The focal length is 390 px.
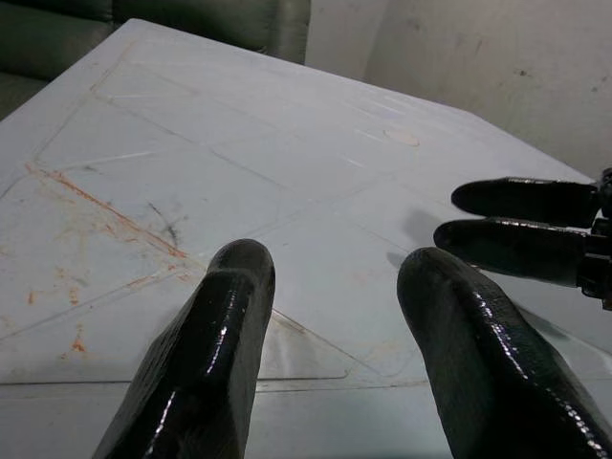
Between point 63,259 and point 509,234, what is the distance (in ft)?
0.681

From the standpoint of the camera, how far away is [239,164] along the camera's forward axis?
0.976 feet

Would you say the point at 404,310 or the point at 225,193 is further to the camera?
the point at 225,193

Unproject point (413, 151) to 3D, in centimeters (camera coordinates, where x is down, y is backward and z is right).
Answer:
(-9.5, -47.0, 12.8)

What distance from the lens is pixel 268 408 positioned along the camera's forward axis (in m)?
0.136

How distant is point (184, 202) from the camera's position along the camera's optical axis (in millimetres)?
233

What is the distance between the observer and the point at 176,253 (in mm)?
193

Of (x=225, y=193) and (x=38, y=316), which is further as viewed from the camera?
(x=225, y=193)

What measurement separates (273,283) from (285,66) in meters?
0.689

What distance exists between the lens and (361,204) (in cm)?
29.8

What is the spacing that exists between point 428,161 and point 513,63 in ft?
2.338

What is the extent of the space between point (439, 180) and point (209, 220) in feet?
0.882

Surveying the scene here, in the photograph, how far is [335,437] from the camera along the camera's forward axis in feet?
0.440

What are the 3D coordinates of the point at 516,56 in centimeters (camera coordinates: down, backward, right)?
(-43.2, -95.3, 52.1)

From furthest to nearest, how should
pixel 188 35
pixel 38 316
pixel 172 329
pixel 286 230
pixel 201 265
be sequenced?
1. pixel 188 35
2. pixel 286 230
3. pixel 201 265
4. pixel 38 316
5. pixel 172 329

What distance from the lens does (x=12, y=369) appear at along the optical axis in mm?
123

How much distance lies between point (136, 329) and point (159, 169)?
0.139m

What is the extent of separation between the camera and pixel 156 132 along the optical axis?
1.014ft

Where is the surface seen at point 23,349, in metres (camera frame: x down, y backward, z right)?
(0.041, -0.130, -0.097)

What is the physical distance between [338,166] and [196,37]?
51.4 cm

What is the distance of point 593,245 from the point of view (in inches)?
6.70

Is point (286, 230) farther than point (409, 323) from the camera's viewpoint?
Yes

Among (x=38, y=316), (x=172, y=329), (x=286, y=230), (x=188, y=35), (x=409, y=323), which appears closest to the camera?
(x=172, y=329)
